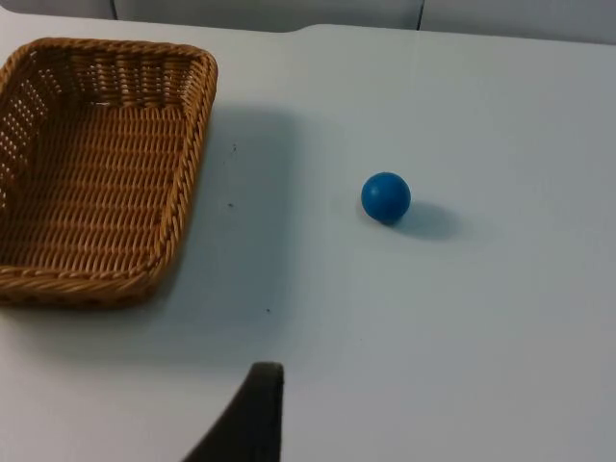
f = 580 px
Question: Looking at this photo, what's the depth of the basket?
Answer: 566 millimetres

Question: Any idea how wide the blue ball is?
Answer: 41 millimetres

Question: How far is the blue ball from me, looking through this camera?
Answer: 490 millimetres

